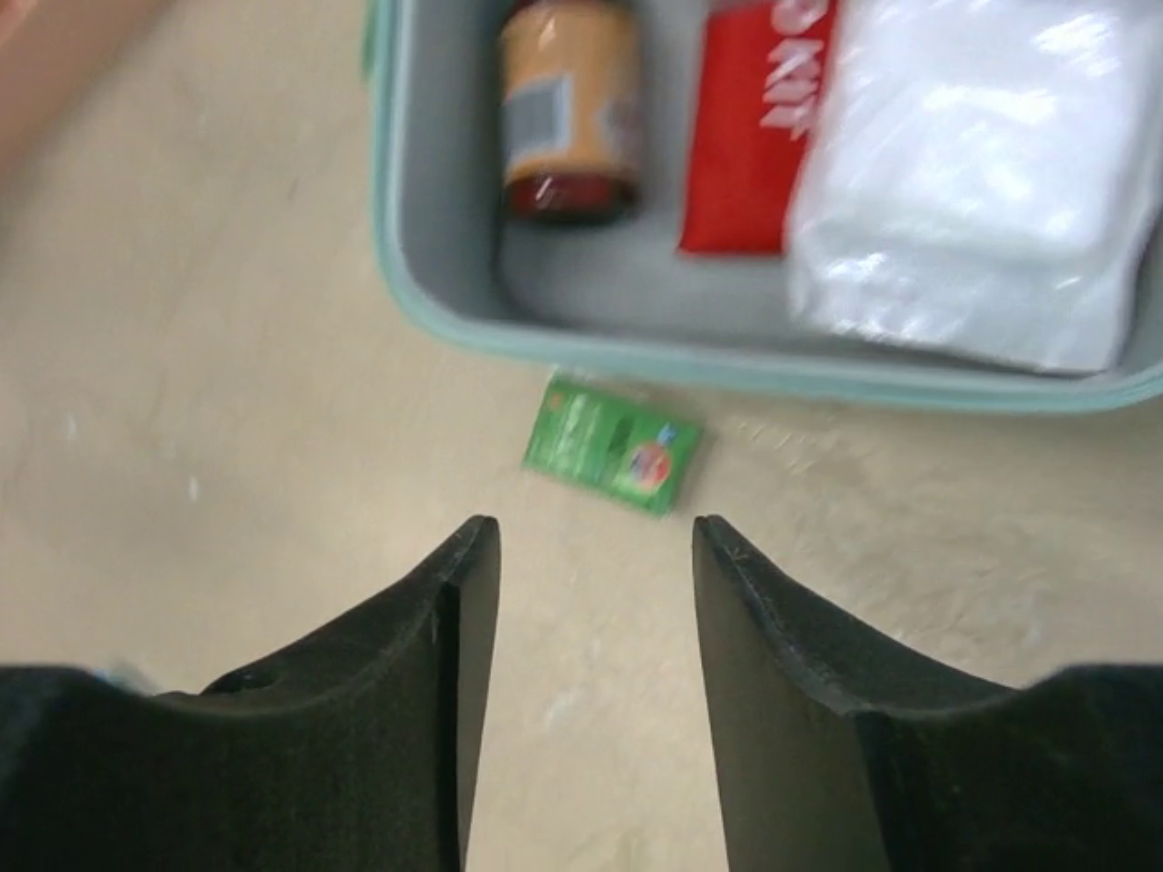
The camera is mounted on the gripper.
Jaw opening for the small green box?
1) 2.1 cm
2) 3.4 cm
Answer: 2) 3.4 cm
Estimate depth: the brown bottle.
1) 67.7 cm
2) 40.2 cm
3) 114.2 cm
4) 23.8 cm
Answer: 4) 23.8 cm
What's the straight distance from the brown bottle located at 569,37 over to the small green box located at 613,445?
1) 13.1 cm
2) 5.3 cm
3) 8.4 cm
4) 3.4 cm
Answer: 1) 13.1 cm
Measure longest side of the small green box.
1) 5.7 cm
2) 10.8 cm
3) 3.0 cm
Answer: 1) 5.7 cm
